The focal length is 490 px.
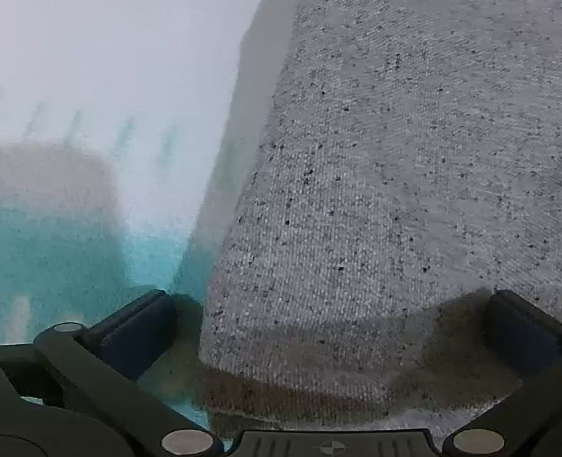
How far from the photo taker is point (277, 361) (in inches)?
4.83

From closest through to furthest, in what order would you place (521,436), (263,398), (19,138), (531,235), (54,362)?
(521,436) < (54,362) < (263,398) < (531,235) < (19,138)

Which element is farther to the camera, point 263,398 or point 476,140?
point 476,140

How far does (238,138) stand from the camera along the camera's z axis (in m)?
0.18

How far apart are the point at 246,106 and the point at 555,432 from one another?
158 millimetres

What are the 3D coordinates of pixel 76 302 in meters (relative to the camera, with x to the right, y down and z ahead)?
(-0.066, 0.024, 0.149)

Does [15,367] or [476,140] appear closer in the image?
[15,367]

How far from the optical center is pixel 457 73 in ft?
0.53

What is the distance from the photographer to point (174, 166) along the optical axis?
173 millimetres

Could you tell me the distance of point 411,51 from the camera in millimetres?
164

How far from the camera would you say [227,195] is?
170 millimetres

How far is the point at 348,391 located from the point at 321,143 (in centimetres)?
7.0

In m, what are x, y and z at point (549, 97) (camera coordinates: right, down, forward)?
(0.100, -0.048, 0.162)

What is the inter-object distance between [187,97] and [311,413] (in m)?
0.13

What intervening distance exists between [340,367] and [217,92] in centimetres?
11.8

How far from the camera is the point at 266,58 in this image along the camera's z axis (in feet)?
0.65

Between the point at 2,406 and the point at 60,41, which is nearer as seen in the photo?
the point at 2,406

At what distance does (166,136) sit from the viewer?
0.18 metres

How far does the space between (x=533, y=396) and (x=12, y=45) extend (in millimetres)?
236

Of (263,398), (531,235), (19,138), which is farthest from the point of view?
(19,138)

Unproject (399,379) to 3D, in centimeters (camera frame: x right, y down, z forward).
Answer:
(3.1, 4.1, 12.6)

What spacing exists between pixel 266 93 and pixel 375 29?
0.05 meters

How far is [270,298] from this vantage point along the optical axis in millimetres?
125
